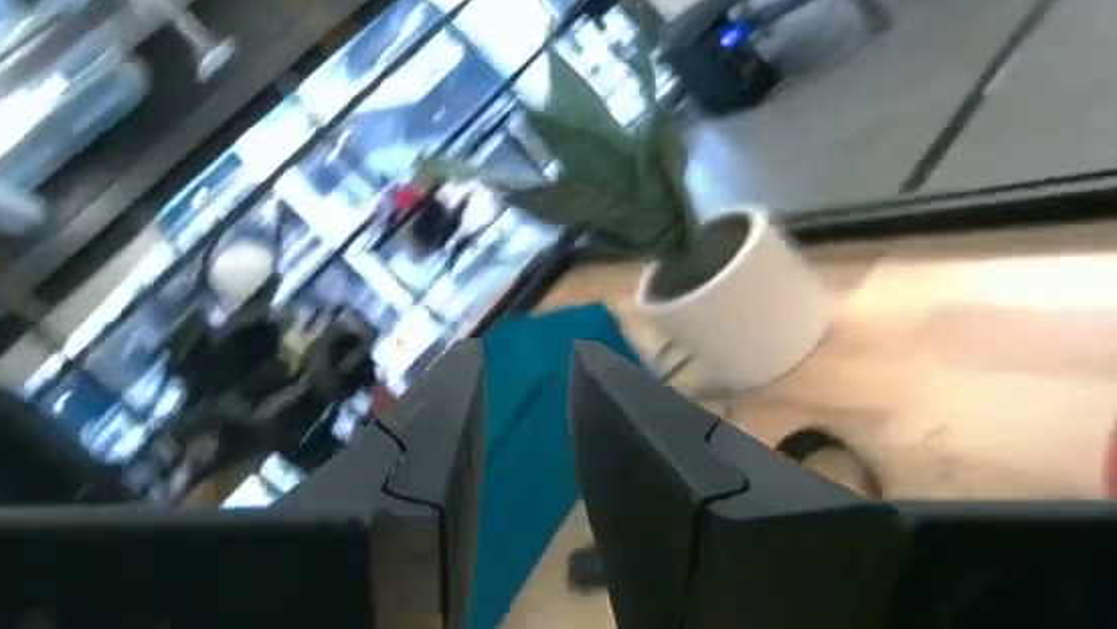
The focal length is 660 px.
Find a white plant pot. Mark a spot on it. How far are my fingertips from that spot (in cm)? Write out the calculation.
Where the fingertips would meet: pixel (537, 377), depth ~ 10.9 cm
White plant pot: pixel (749, 322), depth ~ 39.3 cm
Ahead = object depth - fingertip depth = 39.3 - 10.9 = 28.4 cm
Right of the fingertips ~ 15.5 cm
Down from the fingertips ~ 1.6 cm
Straight-line distance = sqrt(ahead**2 + right**2 + down**2) = sqrt(28.4**2 + 15.5**2 + 1.6**2) = 32.4 cm
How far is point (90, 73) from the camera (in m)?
2.939
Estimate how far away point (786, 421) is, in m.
0.356
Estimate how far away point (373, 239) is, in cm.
338.7
